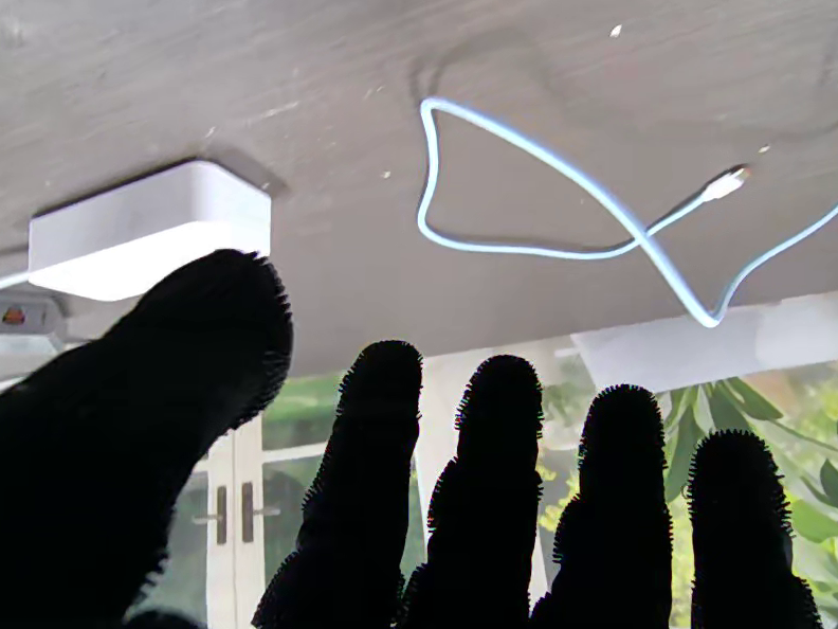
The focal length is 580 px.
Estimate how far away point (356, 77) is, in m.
0.212
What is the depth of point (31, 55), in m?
0.187
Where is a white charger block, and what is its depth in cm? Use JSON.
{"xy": [109, 245], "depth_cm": 25.8}
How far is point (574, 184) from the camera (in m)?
0.297
